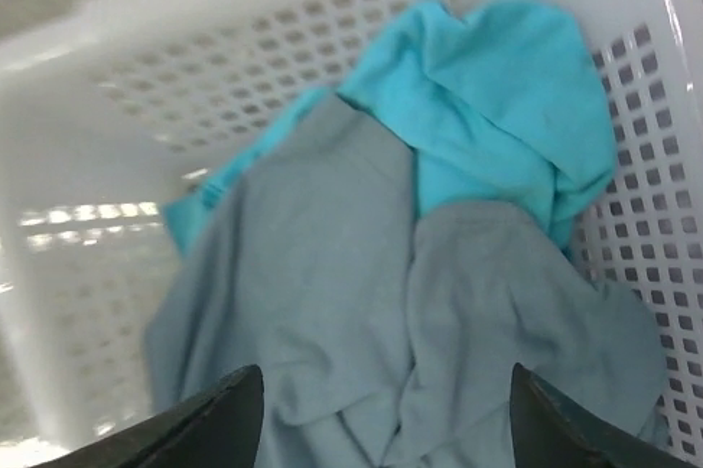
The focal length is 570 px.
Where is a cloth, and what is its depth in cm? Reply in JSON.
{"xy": [494, 94], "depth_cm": 23.5}
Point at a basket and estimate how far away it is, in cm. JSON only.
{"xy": [95, 116], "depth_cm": 22.0}
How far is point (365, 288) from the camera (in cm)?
25.3
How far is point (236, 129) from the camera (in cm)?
27.0
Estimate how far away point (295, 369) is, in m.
0.254
